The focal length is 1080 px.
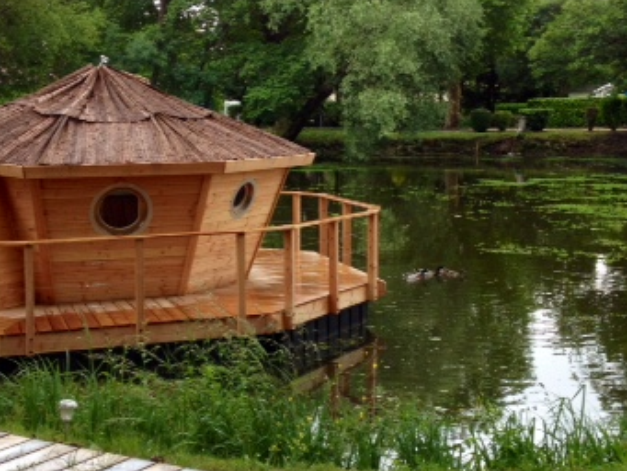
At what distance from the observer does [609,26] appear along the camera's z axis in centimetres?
4136

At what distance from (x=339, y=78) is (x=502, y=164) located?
771 cm

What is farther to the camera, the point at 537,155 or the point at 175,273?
the point at 537,155

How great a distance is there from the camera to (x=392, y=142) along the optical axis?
153 feet

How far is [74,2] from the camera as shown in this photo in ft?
138

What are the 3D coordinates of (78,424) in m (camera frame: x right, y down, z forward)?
(-1.58, 1.26, 7.22)

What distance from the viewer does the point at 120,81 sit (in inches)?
544

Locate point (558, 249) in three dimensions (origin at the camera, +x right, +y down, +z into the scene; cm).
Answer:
(481, 27, 2124)

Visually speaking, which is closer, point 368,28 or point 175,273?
point 175,273

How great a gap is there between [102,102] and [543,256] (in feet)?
33.8

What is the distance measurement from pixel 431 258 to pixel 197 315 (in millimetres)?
9423

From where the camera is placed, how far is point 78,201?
12.0 metres

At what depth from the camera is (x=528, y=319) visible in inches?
598

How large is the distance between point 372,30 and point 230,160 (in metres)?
25.5

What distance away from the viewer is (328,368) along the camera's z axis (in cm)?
1280

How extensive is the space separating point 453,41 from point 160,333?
97.4 feet

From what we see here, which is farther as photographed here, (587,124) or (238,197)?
(587,124)

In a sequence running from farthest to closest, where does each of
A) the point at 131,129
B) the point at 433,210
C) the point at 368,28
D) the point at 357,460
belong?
the point at 368,28 → the point at 433,210 → the point at 131,129 → the point at 357,460

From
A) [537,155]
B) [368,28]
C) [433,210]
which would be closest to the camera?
[433,210]

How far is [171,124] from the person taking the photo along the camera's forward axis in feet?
42.2

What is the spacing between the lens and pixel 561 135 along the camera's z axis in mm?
46805

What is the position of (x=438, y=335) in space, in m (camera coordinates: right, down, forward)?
(1.66, 1.33, 14.32)

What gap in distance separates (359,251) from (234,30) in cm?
2478
